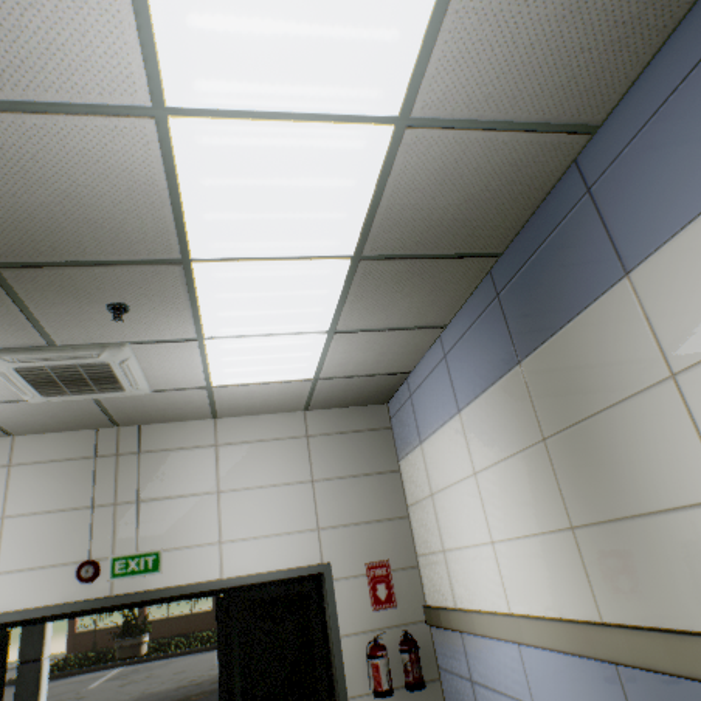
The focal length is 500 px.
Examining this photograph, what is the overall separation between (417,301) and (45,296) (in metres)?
2.44

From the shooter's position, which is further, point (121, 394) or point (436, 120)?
point (121, 394)

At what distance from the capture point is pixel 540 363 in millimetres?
2975

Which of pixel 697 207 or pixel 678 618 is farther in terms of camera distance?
pixel 678 618

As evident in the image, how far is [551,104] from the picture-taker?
2.20m

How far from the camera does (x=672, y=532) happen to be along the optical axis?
2150mm

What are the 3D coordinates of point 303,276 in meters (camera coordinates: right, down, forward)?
(-0.31, -0.47, 3.14)

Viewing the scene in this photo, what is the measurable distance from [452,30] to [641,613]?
2.64 meters

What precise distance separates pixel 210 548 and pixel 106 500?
3.77 feet

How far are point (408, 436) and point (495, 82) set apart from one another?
12.5ft

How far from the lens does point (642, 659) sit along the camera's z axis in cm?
228

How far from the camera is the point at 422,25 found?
178cm

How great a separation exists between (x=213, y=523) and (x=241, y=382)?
1.57 metres

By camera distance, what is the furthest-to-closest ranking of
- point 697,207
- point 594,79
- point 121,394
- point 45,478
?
point 45,478 → point 121,394 → point 594,79 → point 697,207

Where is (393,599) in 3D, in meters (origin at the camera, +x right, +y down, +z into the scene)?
(0.42, 2.51, 5.04)

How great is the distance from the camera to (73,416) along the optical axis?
473 centimetres

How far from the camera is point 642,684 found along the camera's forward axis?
7.76ft

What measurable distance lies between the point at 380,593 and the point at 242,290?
3539mm

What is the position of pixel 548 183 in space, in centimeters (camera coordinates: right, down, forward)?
(106, -90, 269)

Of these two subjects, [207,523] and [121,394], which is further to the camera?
[207,523]

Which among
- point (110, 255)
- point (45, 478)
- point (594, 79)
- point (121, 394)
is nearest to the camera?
point (594, 79)

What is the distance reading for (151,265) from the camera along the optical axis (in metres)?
2.80

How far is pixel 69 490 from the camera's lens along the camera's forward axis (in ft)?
16.0
